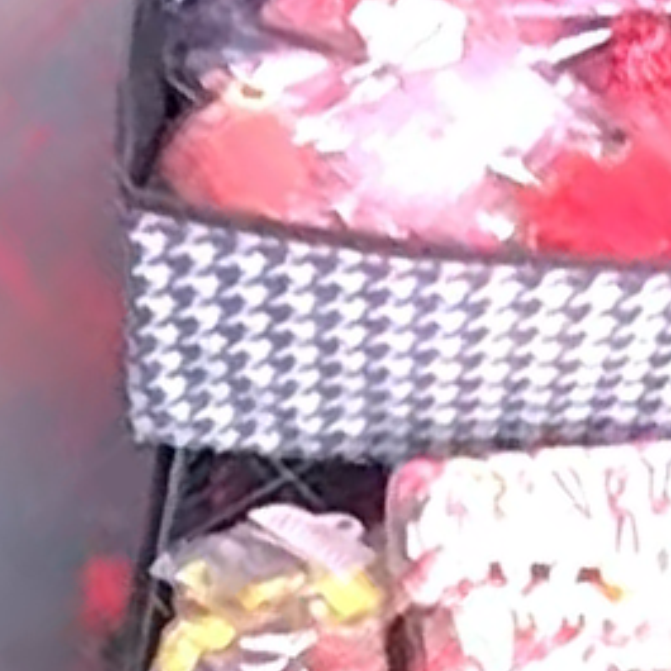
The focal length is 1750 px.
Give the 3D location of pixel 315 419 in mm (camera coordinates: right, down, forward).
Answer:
(-9, 38, 785)

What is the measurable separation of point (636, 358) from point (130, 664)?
251 millimetres

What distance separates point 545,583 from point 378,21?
0.27 m

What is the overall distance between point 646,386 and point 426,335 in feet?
0.34

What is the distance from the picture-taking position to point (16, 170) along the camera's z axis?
1.25m

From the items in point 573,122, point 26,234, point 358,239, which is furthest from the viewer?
point 26,234

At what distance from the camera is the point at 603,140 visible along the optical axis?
759 mm

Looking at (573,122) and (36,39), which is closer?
(573,122)

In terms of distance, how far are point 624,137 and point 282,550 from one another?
0.23 m

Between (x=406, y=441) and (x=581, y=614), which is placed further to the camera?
(x=406, y=441)

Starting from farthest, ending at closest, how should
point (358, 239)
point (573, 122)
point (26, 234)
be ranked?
point (26, 234)
point (573, 122)
point (358, 239)

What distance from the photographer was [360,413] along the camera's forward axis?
2.549ft

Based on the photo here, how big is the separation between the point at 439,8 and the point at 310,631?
284 millimetres

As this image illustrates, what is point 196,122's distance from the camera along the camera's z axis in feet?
2.48

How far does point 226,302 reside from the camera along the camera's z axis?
0.72m

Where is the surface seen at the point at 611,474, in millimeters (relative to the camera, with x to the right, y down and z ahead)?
(114, 58, 718)

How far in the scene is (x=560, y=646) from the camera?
0.69m

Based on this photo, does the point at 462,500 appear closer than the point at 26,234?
Yes

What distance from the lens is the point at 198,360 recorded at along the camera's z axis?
29.98 inches

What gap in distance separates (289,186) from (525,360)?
12.4 centimetres

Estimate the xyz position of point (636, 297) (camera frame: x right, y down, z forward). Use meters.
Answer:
(0.118, -0.015, 0.681)

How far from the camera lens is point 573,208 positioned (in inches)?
28.36

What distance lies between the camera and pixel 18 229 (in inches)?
48.00
